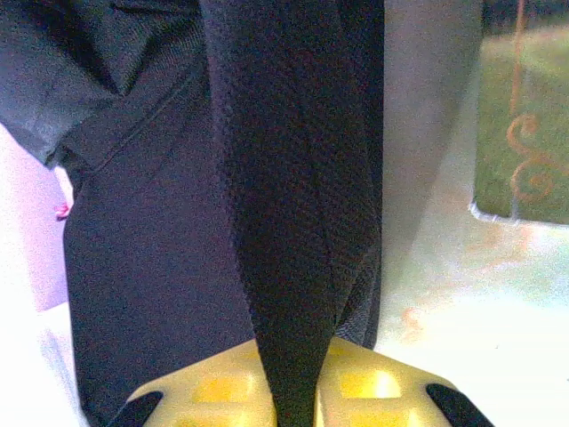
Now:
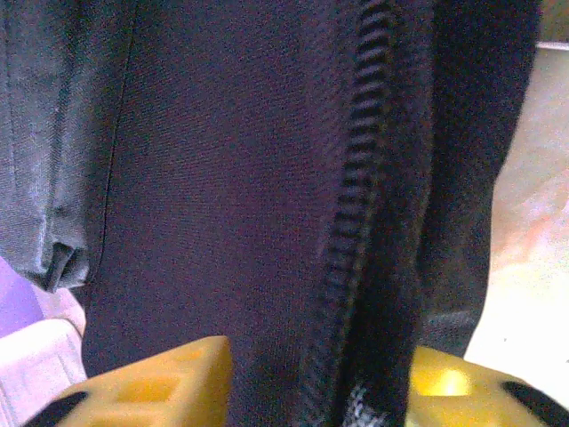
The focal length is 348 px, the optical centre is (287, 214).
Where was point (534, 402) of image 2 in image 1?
on the gripper
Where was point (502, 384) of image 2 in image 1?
on the gripper
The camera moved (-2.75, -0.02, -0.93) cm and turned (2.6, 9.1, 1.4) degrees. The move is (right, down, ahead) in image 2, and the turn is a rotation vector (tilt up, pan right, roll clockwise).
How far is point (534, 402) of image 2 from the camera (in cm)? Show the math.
Same point in image 1: it moves with the camera, so can't triangulate
Estimated depth ≈ 5.7 cm
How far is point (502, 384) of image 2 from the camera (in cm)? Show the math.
Same point in image 1: it moves with the camera, so can't triangulate
Estimated depth ≈ 6.2 cm
